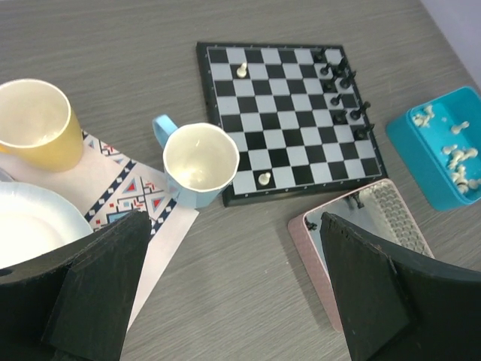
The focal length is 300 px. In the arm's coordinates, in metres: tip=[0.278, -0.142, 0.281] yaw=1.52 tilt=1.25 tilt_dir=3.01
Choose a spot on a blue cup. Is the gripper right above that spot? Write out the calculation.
Blue cup: pixel (201, 156)
Going straight down, the gripper lands at: (191, 266)
Error right in the image ≈ 0.001 m
Error up in the image ≈ 0.138 m
Image right, in the arm's axes = (cos(yaw), sin(yaw)) = (cos(1.52), sin(1.52)) = (0.051, 0.999)
Image up, in the arm's axes = (-sin(yaw), cos(yaw)) = (-0.999, 0.051)
Move = error right × image right + error up × image up = 0.001 × (0.051, 0.999) + 0.138 × (-0.999, 0.051) = (-0.138, 0.008) m
Goal = tip + move = (0.278, -0.142) + (-0.138, 0.008) = (0.140, -0.134) m
Distance to move = √((-0.138)² + 0.008²) = 0.138 m
Lined up (within 0.02 m)? 0.138 ≥ 0.02, so no
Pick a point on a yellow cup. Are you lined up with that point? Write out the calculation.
Yellow cup: pixel (40, 131)
Going straight down, the gripper lands at: (191, 266)
Error right in the image ≈ -0.202 m
Error up in the image ≈ 0.158 m
Image right, in the arm's axes = (cos(yaw), sin(yaw)) = (cos(1.52), sin(1.52)) = (0.051, 0.999)
Image up, in the arm's axes = (-sin(yaw), cos(yaw)) = (-0.999, 0.051)
Move = error right × image right + error up × image up = -0.202 × (0.051, 0.999) + 0.158 × (-0.999, 0.051) = (-0.168, -0.194) m
Goal = tip + move = (0.278, -0.142) + (-0.168, -0.194) = (0.110, -0.336) m
Distance to move = √((-0.168)² + (-0.194)²) = 0.257 m
Lined up (within 0.02 m)? 0.257 ≥ 0.02, so no
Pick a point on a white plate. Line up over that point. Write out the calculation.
White plate: pixel (40, 222)
Going straight down, the gripper lands at: (191, 266)
Error right in the image ≈ -0.180 m
Error up in the image ≈ 0.044 m
Image right, in the arm's axes = (cos(yaw), sin(yaw)) = (cos(1.52), sin(1.52)) = (0.051, 0.999)
Image up, in the arm's axes = (-sin(yaw), cos(yaw)) = (-0.999, 0.051)
Move = error right × image right + error up × image up = -0.180 × (0.051, 0.999) + 0.044 × (-0.999, 0.051) = (-0.053, -0.178) m
Goal = tip + move = (0.278, -0.142) + (-0.053, -0.178) = (0.225, -0.320) m
Distance to move = √((-0.053)² + (-0.178)²) = 0.186 m
Lined up before the move (within 0.02 m)? 0.186 ≥ 0.02, so no
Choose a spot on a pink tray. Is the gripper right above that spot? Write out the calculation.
Pink tray: pixel (385, 216)
Going straight down, the gripper lands at: (191, 266)
Error right in the image ≈ 0.310 m
Error up in the image ≈ 0.083 m
Image right, in the arm's axes = (cos(yaw), sin(yaw)) = (cos(1.52), sin(1.52)) = (0.051, 0.999)
Image up, in the arm's axes = (-sin(yaw), cos(yaw)) = (-0.999, 0.051)
Move = error right × image right + error up × image up = 0.310 × (0.051, 0.999) + 0.083 × (-0.999, 0.051) = (-0.067, 0.314) m
Goal = tip + move = (0.278, -0.142) + (-0.067, 0.314) = (0.211, 0.172) m
Distance to move = √((-0.067)² + 0.314²) = 0.321 m
Lined up (within 0.02 m)? 0.321 ≥ 0.02, so no
